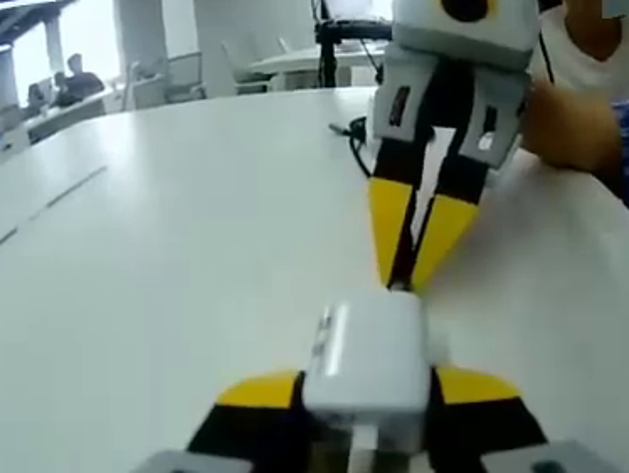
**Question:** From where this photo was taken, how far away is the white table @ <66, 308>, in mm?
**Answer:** about 182mm

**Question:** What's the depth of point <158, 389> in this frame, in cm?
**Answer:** about 13.3cm

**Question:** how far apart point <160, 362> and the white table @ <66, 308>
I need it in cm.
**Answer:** about 9.4cm

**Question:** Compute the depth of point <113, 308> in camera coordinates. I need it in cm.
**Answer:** about 18.1cm

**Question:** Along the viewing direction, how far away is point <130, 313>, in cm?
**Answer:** about 17.6cm

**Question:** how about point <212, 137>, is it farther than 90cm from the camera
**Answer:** no

